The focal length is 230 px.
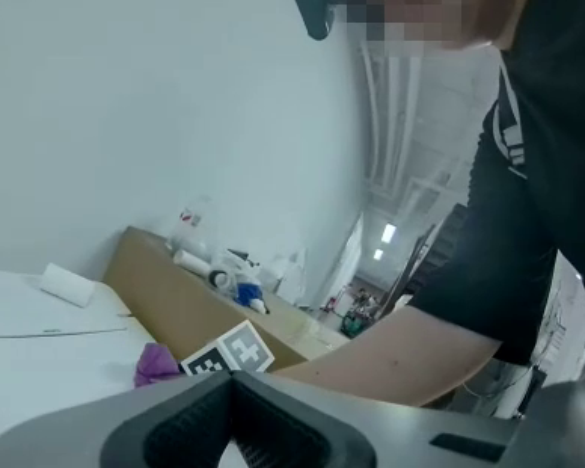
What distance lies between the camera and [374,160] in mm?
2852

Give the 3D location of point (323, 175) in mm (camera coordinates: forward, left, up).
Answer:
(1931, -262, 478)

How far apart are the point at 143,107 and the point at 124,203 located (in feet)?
0.971

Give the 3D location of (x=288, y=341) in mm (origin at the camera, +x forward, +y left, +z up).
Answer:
(408, 0, -203)

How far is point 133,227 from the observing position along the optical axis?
604 mm

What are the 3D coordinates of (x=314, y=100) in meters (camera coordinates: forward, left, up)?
(1.359, -0.163, 0.816)

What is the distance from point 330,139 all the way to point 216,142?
1.179m

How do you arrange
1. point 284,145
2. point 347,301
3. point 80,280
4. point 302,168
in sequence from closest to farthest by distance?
point 80,280 < point 284,145 < point 302,168 < point 347,301

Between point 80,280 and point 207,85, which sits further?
point 207,85

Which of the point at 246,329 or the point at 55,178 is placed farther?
the point at 55,178

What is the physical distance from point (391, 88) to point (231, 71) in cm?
156.3

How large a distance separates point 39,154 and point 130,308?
0.467 meters

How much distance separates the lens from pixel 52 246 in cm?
40.0

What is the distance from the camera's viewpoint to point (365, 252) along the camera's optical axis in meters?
5.434

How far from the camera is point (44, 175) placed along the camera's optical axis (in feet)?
1.126

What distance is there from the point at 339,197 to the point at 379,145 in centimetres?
77.5

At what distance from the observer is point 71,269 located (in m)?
0.465

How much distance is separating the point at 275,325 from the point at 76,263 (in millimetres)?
616

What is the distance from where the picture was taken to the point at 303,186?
168.5 centimetres

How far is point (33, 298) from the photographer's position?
0.229m

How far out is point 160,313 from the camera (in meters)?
0.448

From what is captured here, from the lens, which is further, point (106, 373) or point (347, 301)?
point (347, 301)

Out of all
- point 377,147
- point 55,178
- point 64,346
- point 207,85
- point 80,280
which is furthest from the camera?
point 377,147
